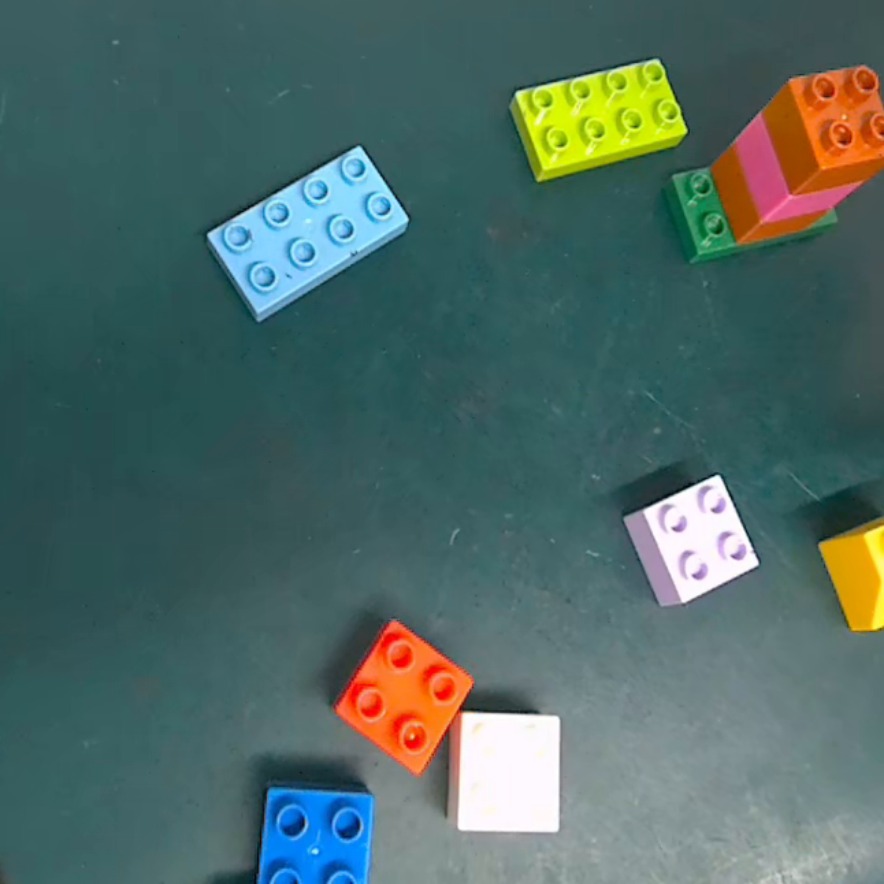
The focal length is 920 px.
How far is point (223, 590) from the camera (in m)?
0.29
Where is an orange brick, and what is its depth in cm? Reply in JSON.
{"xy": [825, 118], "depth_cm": 30.3}
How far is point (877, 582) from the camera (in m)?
0.31
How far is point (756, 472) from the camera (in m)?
0.34
